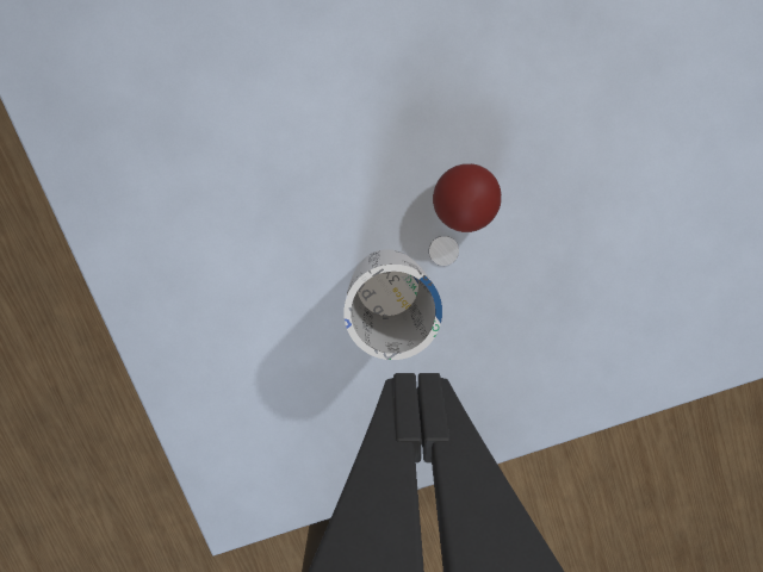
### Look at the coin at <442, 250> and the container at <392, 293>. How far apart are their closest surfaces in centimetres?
1.0

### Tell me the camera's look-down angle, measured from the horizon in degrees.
79

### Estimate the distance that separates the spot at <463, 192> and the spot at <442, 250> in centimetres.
5.2

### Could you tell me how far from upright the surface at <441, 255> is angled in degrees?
90

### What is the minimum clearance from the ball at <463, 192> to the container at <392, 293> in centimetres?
2.8

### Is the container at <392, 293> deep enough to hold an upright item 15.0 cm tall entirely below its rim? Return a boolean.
false

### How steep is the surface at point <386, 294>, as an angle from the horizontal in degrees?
0

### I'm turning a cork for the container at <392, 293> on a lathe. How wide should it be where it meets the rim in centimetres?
4.2

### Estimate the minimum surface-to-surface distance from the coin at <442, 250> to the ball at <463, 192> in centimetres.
1.1

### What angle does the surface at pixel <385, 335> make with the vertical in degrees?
1

